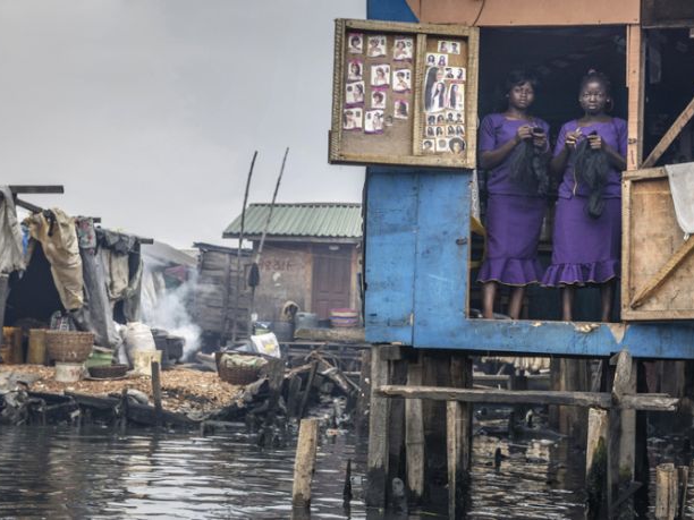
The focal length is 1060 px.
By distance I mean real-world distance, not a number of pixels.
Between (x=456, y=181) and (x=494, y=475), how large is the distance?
4.74 metres

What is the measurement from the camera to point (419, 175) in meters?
9.21

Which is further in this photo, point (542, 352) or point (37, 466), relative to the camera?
point (37, 466)

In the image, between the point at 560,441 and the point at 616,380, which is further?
the point at 560,441

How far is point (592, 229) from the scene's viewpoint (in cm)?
923

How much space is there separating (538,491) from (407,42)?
503cm

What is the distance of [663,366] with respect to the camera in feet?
52.6

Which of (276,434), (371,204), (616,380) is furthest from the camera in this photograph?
(276,434)

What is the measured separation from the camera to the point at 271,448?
15.1 m

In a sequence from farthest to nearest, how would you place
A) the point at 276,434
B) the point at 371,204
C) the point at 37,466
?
the point at 276,434 → the point at 37,466 → the point at 371,204

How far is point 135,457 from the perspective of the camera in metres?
13.1

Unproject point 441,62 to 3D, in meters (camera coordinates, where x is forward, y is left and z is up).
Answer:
(9.03, -0.81, 1.68)

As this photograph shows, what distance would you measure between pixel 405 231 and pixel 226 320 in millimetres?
20983

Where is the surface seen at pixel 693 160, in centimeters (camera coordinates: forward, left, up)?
(1167, -380, 110)

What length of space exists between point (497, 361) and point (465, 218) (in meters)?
13.2

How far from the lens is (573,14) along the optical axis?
897 centimetres

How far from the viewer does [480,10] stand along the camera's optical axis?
9.14 m

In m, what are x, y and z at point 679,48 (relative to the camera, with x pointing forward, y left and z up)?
(10.77, -3.37, 2.15)

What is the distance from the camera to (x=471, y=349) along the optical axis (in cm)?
906

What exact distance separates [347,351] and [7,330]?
7.93 meters

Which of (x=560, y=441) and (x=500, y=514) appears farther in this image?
(x=560, y=441)

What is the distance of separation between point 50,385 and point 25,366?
793 mm

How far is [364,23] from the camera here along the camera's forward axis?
29.5 feet
